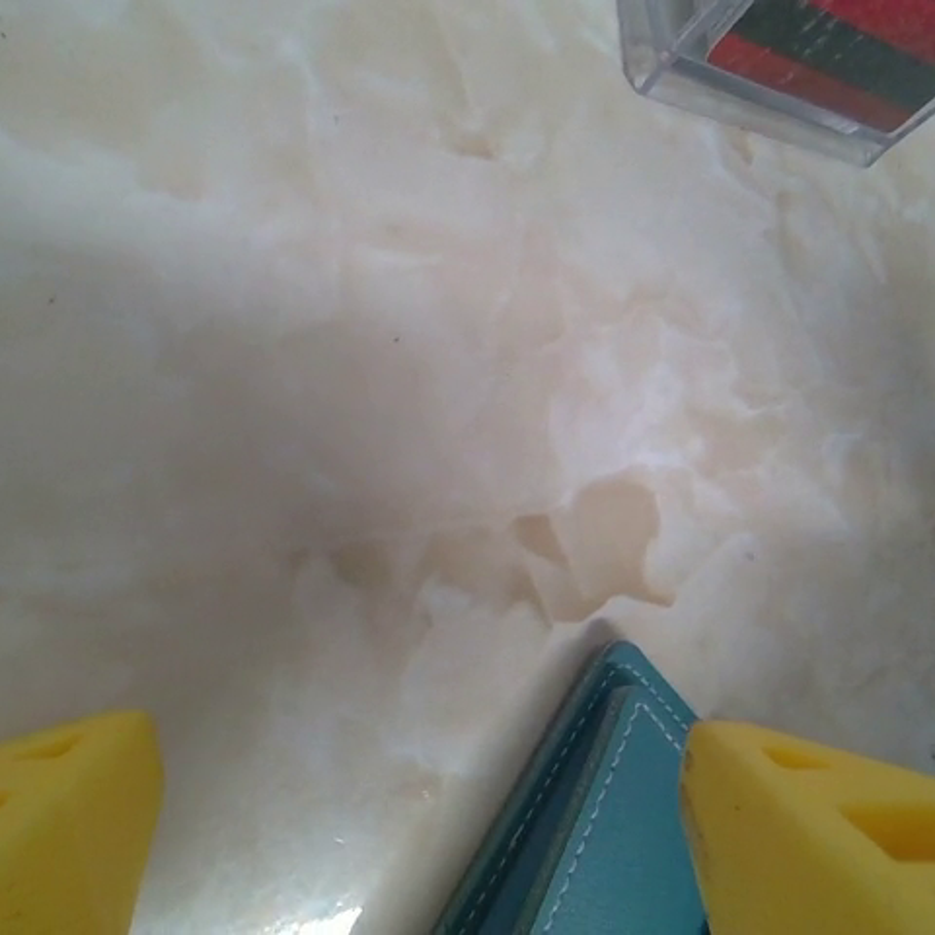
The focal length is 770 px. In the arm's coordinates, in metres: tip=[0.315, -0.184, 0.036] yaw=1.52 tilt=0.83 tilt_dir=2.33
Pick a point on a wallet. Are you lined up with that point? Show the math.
Wallet: at (581, 852)
Where the gripper would land, going straight down: (327, 721)
Offset right in the picture ≈ 0.038 m
Offset up in the picture ≈ -0.022 m
Picture right, in the arm's axes = (cos(yaw), sin(yaw)) = (cos(1.52), sin(1.52)) = (0.051, 0.999)
Picture up, in the arm's axes = (-sin(yaw), cos(yaw)) = (-0.999, 0.051)
Move = offset right × picture right + offset up × picture up = 0.038 × (0.051, 0.999) + (-0.022) × (-0.999, 0.051) = (0.024, 0.037) m
New position = tip + move = (0.315, -0.184) + (0.024, 0.037) = (0.339, -0.147) m
Length of the move = √(0.024² + 0.037²) = 0.044 m
Lined up (within 0.02 m)? 0.044 ≥ 0.02, so no
